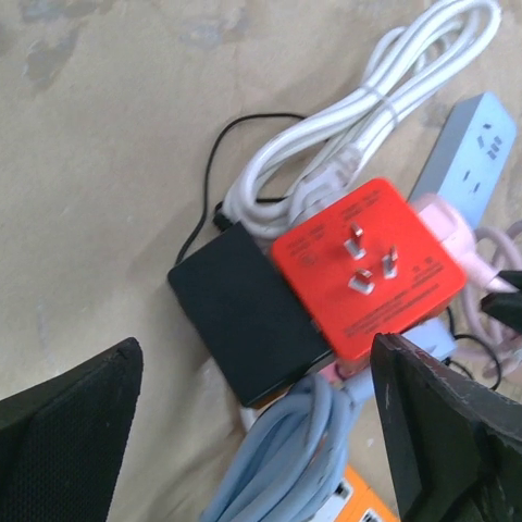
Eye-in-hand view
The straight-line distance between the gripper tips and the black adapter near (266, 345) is 1.6 inches.
